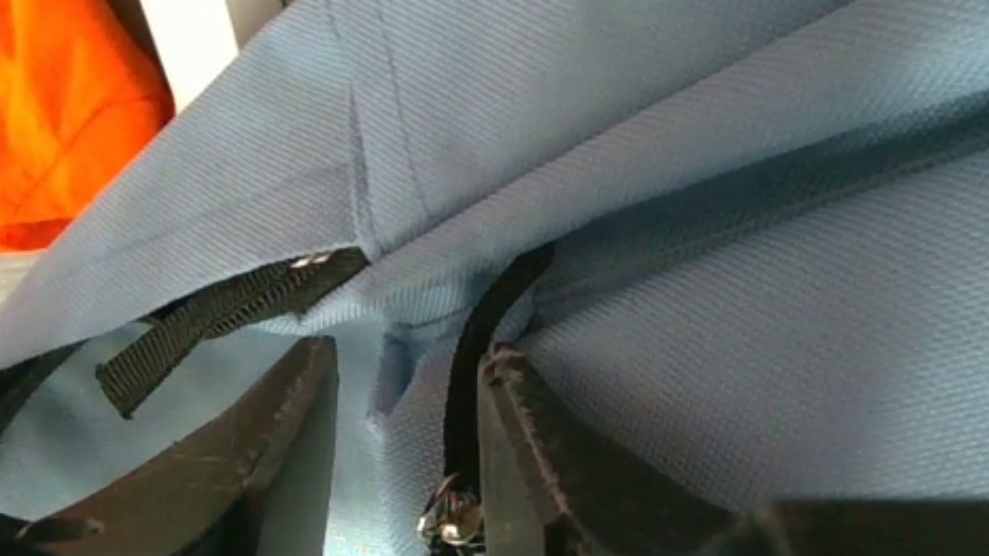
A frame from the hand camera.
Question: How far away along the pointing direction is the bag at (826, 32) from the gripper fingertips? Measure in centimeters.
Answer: 1 centimeter

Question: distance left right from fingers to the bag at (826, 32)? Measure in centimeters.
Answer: right: 5 centimeters

